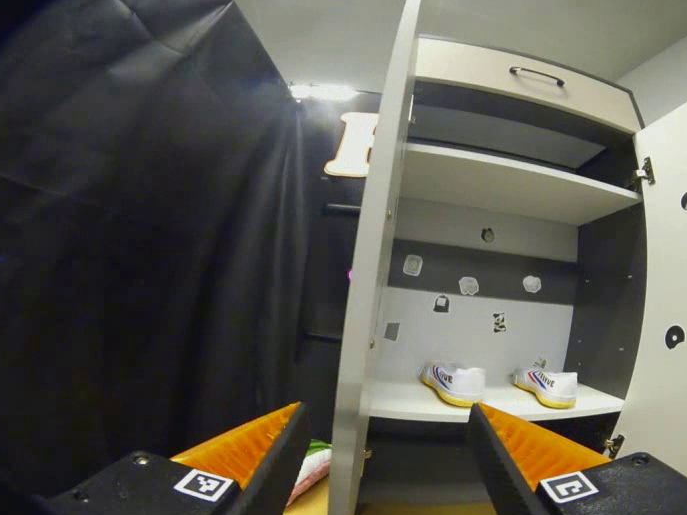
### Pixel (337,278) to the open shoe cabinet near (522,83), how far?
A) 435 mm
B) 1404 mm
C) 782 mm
C) 782 mm

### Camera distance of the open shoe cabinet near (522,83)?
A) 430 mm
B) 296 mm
A) 430 mm

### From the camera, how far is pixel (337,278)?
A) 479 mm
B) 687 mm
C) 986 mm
C) 986 mm

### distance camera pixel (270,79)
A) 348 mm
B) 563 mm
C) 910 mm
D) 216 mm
C) 910 mm

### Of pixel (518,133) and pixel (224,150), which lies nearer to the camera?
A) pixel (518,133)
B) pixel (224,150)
A) pixel (518,133)

